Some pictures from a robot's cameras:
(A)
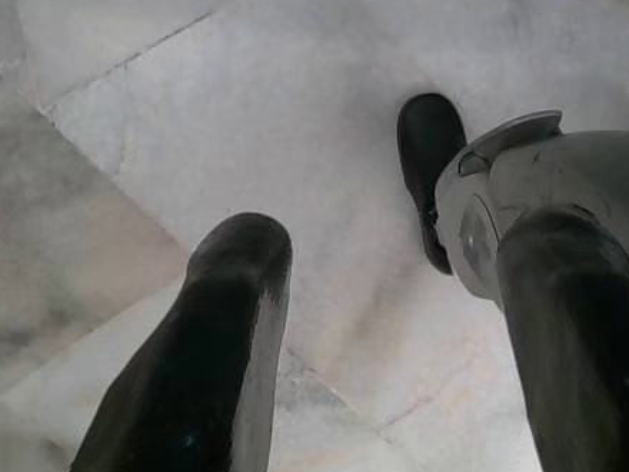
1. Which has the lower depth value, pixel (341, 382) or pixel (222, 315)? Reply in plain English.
Comparing how far pixel (341, 382) and pixel (222, 315) are from the camera, the nearer is pixel (222, 315).
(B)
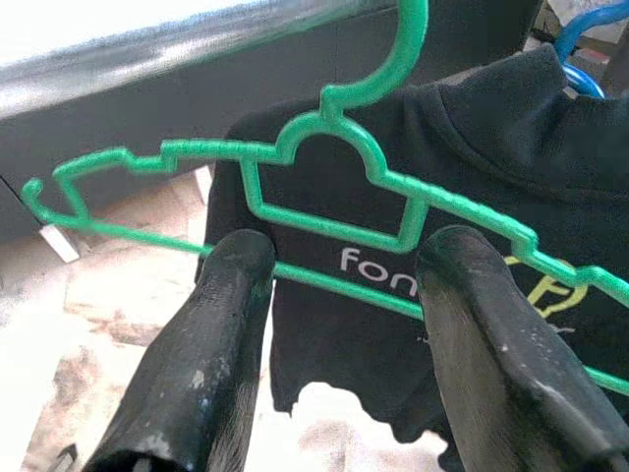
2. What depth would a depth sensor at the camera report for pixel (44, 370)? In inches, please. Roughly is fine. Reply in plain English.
Pixel (44, 370) sits 34 inches from the camera.
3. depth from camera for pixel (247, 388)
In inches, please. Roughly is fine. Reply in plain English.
The estimated depth of pixel (247, 388) from the camera is 3 inches.
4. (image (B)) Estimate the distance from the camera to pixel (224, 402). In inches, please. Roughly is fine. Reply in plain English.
Seen from the camera, pixel (224, 402) lies at a depth of 2 inches.
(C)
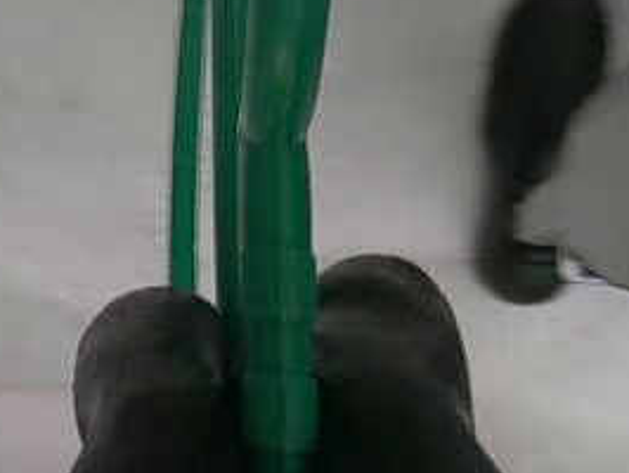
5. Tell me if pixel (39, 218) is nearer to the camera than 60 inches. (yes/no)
Yes
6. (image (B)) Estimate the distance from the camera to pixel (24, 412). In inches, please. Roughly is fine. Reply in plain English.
The estimated depth of pixel (24, 412) from the camera is 32 inches.
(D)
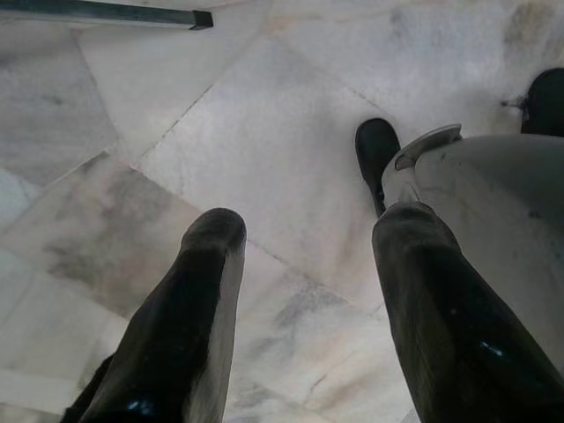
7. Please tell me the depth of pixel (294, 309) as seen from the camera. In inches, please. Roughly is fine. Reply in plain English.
The range from the camera to pixel (294, 309) is 27 inches.
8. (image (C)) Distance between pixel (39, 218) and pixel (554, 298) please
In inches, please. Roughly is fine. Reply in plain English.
Pixel (39, 218) and pixel (554, 298) sit about 14 inches from each other.
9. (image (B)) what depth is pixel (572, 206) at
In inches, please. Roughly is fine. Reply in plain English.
The estimated depth of pixel (572, 206) from the camera is 8 inches.
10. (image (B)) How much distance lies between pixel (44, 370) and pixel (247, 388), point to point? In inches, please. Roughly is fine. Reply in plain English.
The segment joining pixel (44, 370) and pixel (247, 388) has a length of 41 inches.
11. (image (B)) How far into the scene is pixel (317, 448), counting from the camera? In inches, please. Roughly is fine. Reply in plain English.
As far as I can tell, pixel (317, 448) is 30 inches from the camera.
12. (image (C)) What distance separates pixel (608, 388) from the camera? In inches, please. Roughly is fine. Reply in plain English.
The camera is separated from pixel (608, 388) by 27 inches.
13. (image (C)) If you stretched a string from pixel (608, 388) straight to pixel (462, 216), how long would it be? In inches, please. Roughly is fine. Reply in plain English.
Pixel (608, 388) and pixel (462, 216) sit about 6 inches from each other.
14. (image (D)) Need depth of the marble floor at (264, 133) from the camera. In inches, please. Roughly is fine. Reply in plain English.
The marble floor at (264, 133) has a depth from the camera of 24 inches.
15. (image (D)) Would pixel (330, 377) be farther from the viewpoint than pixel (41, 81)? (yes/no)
Yes
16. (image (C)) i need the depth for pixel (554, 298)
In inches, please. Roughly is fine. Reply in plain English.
The estimated depth of pixel (554, 298) from the camera is 26 inches.
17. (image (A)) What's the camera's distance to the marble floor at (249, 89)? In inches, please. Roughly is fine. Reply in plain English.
Relative to the camera, the marble floor at (249, 89) sits at a depth of 24 inches.
